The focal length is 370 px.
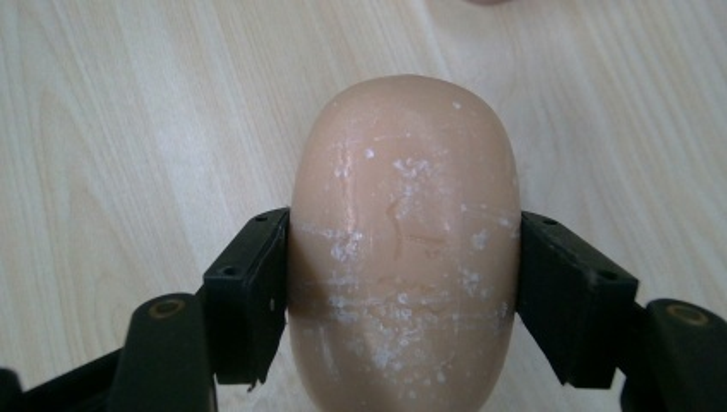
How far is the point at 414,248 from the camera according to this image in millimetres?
71

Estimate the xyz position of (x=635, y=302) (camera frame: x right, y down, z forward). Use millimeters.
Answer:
(48, 17, 65)

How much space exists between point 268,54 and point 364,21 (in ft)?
0.140

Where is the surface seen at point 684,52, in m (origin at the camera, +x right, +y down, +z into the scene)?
(0.132, -0.063, 0.152)

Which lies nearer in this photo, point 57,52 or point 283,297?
point 283,297

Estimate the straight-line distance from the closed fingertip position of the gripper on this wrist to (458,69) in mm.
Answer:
81

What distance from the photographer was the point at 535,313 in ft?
0.265

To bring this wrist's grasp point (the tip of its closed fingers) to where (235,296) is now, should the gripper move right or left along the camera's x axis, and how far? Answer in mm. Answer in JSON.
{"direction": "left", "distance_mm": 31}

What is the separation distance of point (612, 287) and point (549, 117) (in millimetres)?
105

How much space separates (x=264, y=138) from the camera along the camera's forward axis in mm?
153

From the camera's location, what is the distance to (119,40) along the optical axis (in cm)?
15.9

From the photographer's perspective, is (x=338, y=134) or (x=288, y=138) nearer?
(x=338, y=134)

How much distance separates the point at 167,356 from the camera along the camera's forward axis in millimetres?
54

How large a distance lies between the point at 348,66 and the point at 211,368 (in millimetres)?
131

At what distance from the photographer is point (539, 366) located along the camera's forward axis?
0.141 metres

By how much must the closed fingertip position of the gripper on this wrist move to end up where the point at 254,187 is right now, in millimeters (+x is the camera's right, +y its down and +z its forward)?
(-53, -14, 39)

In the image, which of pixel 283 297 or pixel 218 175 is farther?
pixel 218 175

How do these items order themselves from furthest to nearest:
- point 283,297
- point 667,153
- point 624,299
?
point 667,153 → point 283,297 → point 624,299

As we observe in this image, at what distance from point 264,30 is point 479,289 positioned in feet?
0.459

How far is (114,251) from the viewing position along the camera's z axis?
15.0cm

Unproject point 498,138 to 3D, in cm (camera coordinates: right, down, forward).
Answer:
(2.9, -1.5, 8.0)

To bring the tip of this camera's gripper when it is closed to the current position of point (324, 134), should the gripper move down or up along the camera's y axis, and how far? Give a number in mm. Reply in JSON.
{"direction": "up", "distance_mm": 22}

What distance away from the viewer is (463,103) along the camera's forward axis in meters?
0.080

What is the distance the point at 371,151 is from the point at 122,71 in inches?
5.56

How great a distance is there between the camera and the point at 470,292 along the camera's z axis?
73 mm

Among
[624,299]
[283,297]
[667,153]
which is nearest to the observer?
[624,299]
